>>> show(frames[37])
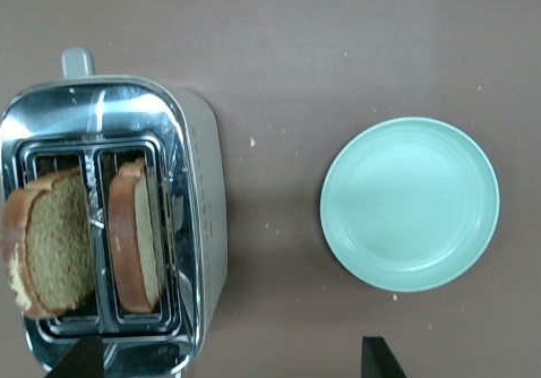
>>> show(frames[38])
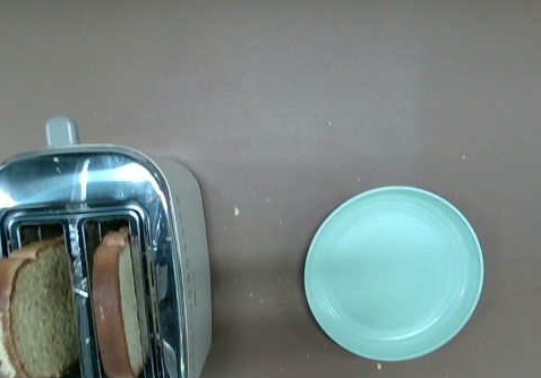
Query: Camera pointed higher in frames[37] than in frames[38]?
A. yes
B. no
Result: B
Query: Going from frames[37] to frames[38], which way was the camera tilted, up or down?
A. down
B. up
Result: B
